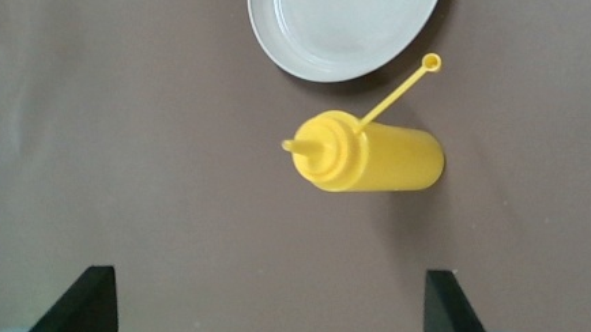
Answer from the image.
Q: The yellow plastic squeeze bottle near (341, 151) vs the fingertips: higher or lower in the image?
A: higher
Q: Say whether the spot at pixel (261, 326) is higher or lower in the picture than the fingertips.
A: lower
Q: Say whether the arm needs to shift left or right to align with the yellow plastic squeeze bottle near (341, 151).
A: right
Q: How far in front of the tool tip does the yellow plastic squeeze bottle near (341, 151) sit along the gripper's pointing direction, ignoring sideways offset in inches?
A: approximately 5.3 inches
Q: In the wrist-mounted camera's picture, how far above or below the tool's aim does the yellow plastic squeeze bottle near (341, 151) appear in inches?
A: 0.3 inches up
